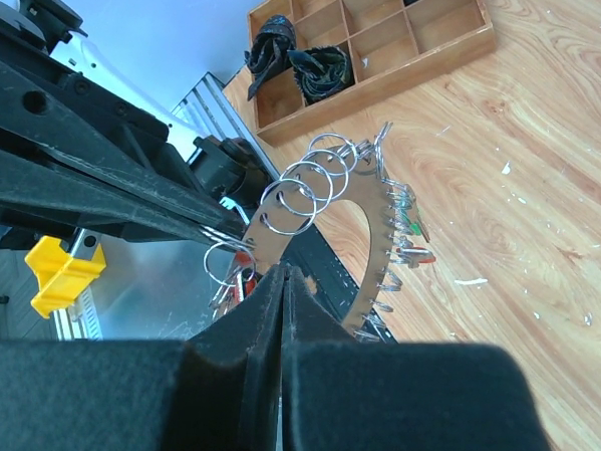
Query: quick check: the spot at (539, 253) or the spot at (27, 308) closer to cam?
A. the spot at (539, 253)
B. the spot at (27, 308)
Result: A. the spot at (539, 253)
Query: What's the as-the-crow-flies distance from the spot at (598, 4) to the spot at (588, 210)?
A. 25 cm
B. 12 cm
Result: A. 25 cm
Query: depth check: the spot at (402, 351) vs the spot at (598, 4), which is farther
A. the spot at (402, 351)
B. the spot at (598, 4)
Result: B. the spot at (598, 4)
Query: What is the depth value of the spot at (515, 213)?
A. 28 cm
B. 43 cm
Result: B. 43 cm
